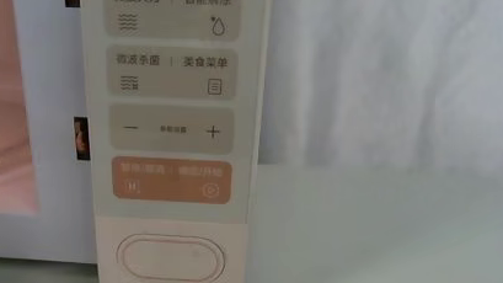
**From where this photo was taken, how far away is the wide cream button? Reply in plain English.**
It's roughly 25.9 centimetres from the lens.

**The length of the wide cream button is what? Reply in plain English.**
Somewhere around 5.7 centimetres.

